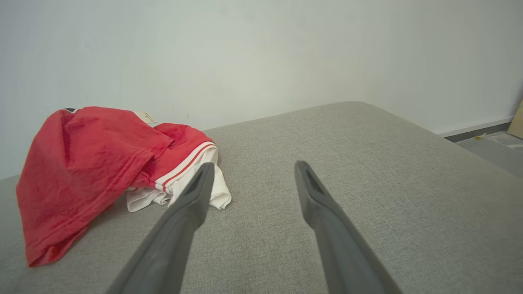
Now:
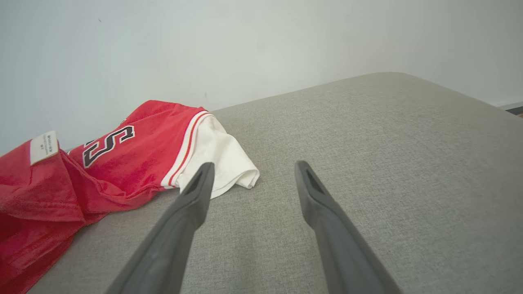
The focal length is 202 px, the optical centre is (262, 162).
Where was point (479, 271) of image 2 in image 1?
[404, 276]
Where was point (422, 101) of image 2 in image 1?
[375, 130]
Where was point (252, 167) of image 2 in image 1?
[225, 189]
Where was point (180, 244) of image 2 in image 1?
on the gripper
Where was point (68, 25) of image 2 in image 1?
[55, 48]
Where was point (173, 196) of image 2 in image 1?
[152, 215]
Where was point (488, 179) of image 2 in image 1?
[419, 199]
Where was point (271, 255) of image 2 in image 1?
[237, 266]
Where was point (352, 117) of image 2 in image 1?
[315, 144]
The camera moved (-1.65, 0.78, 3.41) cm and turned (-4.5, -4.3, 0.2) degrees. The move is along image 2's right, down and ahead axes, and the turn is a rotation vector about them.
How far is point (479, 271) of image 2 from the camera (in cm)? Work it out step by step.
Match in image 1: (404, 276)
Lens distortion: too large to triangulate
Depth by eye ≈ 12.8 cm
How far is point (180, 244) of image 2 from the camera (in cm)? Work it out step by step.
Match in image 1: it moves with the camera, so can't triangulate
Depth by eye ≈ 6.9 cm
